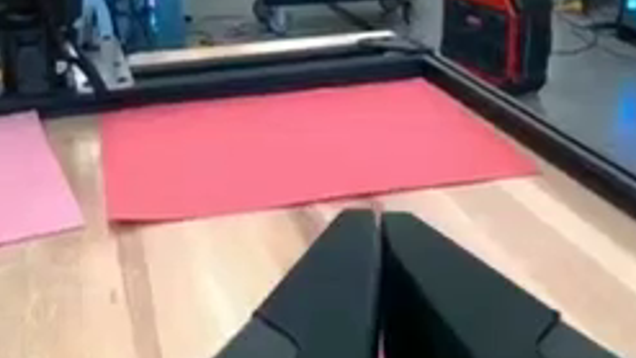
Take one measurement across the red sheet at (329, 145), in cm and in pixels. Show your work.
Actual size ≈ 30.8 cm
Opposite edges: (103, 169), (494, 129)
Size in the image = √((494 - 103)² + (169 - 129)²) = 393 px
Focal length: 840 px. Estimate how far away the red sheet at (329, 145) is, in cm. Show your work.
Distance from the camera = focal length · actual size / size in the image = 840 · 30.8 / 393 = 65.8 cm
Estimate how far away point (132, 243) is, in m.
0.520
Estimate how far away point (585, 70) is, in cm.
353.5
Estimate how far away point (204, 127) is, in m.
0.706
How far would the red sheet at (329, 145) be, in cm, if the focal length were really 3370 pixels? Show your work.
Distance from the camera = focal length · actual size / size in the image = 3370 · 30.8 / 393 = 264.1 cm
